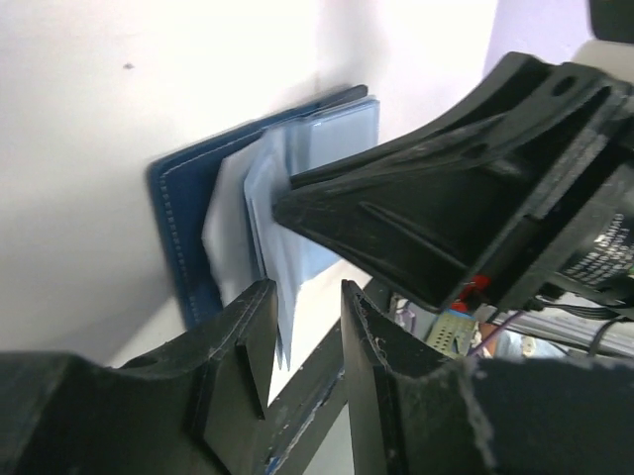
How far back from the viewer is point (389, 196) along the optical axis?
0.15 metres

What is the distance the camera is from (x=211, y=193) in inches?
5.91

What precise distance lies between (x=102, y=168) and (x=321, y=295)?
0.623 feet

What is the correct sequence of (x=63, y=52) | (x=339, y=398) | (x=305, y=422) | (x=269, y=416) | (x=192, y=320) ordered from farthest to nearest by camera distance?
(x=339, y=398) → (x=305, y=422) → (x=269, y=416) → (x=192, y=320) → (x=63, y=52)

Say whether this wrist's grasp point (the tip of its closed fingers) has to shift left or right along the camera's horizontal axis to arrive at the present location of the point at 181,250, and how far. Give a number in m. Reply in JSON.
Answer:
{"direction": "left", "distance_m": 0.048}

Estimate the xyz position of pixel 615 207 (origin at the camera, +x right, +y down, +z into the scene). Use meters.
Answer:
(0.101, -0.012, 0.131)

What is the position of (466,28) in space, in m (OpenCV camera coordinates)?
(0.166, -0.245, 0.441)

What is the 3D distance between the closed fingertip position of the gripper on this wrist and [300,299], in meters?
0.10

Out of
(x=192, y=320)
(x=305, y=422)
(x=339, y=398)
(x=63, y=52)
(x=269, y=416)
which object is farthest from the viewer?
(x=339, y=398)

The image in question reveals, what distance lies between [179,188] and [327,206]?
0.188 ft

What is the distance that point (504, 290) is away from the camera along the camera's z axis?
5.97 inches

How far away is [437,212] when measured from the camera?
155 millimetres

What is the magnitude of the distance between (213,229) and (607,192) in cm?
13.8

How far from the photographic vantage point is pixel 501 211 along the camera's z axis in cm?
14.5

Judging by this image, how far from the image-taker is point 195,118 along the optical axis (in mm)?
137

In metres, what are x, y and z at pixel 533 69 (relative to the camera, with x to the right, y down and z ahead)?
(0.084, -0.068, 0.152)

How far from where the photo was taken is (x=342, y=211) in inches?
6.29

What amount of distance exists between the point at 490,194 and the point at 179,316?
0.13m

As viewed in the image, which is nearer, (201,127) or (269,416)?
(201,127)

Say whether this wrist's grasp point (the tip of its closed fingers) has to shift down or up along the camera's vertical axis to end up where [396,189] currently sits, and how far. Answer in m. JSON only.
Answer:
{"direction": "up", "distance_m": 0.037}

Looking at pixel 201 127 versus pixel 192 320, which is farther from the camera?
pixel 192 320

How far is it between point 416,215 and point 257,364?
0.09 metres

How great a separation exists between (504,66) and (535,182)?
0.200 feet

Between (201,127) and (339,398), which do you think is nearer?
(201,127)

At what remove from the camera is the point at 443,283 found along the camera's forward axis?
161 mm

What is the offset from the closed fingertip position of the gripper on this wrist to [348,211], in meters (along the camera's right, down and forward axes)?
(0.016, -0.029, 0.010)

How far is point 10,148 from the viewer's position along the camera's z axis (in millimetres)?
91
